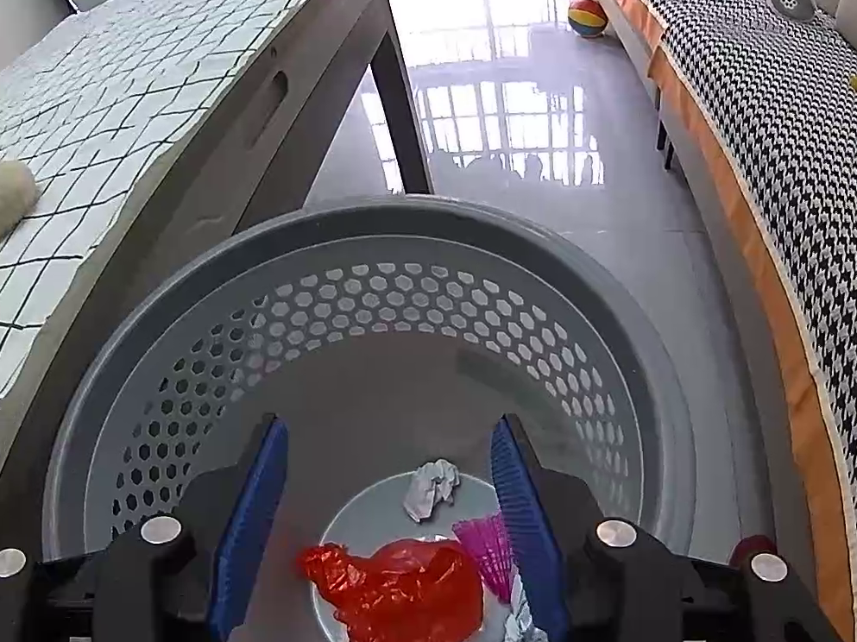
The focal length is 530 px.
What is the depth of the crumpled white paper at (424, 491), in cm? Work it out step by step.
Physical size: about 5.3 cm
Edge pixels: (405, 508), (456, 467)
Size in the image = sqrt((456 - 405)^2 + (508 - 467)^2) = 65 px
Depth = focal length * physical size / size in the image = 530 * 5.3 / 65 = 43.2 cm
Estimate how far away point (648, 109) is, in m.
1.457
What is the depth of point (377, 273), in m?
0.287
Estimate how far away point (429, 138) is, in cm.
157.0
